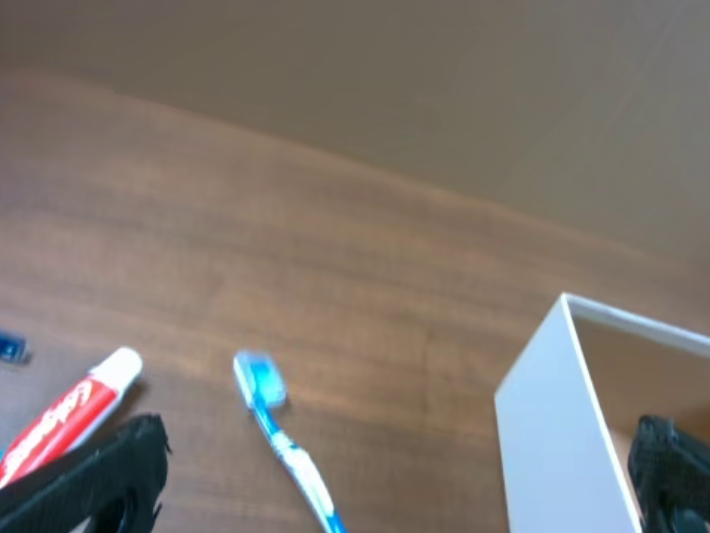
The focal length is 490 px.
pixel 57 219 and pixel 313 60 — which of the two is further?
pixel 313 60

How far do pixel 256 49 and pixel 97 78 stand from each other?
0.642 ft

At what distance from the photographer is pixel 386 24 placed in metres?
0.512

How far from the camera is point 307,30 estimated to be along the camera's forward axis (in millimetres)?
526

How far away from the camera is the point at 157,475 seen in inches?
3.79

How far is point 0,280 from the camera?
32.6cm

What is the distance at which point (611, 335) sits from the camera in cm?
29.5

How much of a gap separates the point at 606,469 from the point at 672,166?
19.96 inches

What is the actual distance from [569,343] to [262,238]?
10.71 inches

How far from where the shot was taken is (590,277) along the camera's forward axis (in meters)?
0.531

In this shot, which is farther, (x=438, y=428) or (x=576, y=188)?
(x=576, y=188)

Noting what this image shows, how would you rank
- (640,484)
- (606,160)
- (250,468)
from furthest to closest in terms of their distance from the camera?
1. (606,160)
2. (250,468)
3. (640,484)

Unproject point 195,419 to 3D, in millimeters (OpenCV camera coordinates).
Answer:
(-88, 85, 279)

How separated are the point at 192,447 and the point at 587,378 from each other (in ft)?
0.685

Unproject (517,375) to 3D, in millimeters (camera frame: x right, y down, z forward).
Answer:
(109, 73, 315)

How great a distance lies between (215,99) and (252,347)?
14.56 inches

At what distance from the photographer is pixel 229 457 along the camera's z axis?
0.266 metres

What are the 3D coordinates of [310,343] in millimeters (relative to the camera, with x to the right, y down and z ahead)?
(-31, 54, 347)

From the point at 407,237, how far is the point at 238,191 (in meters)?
0.173

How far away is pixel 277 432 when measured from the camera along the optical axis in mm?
272

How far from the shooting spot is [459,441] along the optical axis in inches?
12.14

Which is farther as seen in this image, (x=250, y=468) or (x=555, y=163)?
(x=555, y=163)

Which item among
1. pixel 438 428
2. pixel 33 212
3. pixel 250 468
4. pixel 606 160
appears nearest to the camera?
pixel 250 468
